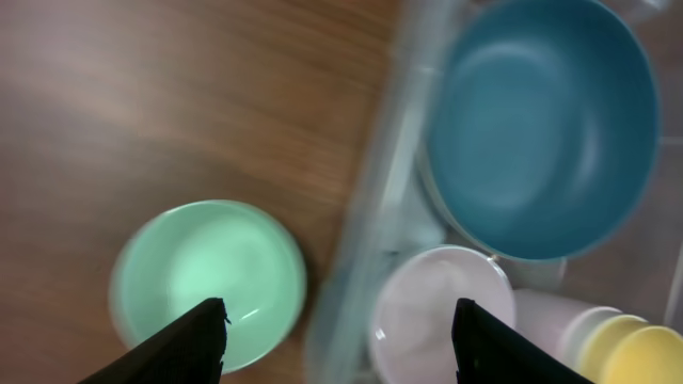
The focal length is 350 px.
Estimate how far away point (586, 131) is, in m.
0.299
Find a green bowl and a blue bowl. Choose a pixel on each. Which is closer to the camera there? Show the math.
Green bowl: at (215, 250), depth ≈ 27.4 cm
Blue bowl: at (539, 154), depth ≈ 30.7 cm
Comparison: 27.4 < 30.7
Answer: green bowl
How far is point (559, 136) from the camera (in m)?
0.306
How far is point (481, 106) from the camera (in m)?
0.294
